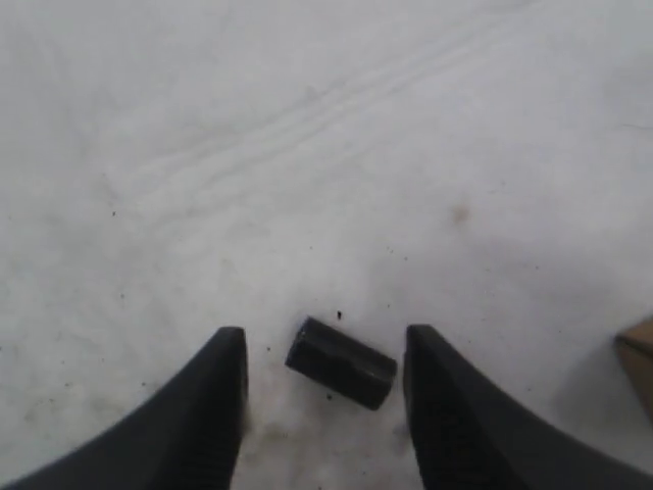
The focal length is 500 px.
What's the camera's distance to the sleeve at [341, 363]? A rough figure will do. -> 16 centimetres
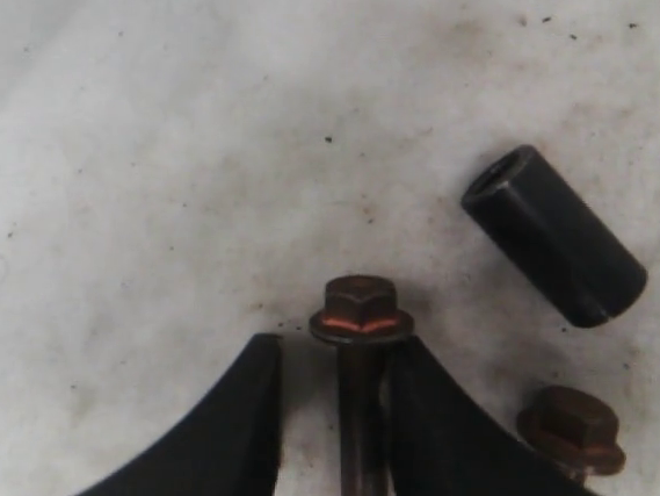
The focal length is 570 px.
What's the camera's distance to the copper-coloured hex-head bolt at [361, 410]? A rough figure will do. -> 11 centimetres
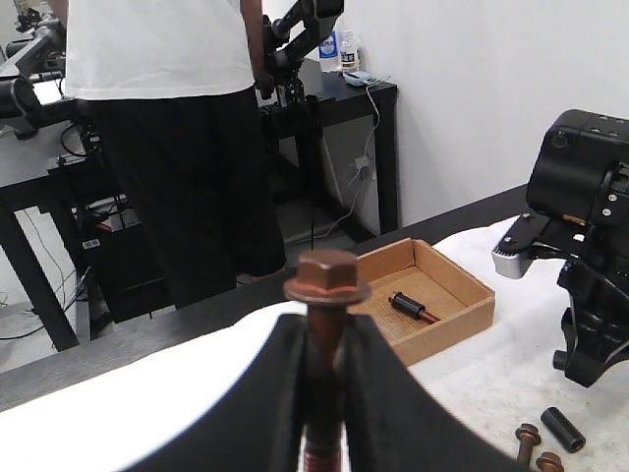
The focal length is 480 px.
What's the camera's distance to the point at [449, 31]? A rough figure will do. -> 120 centimetres
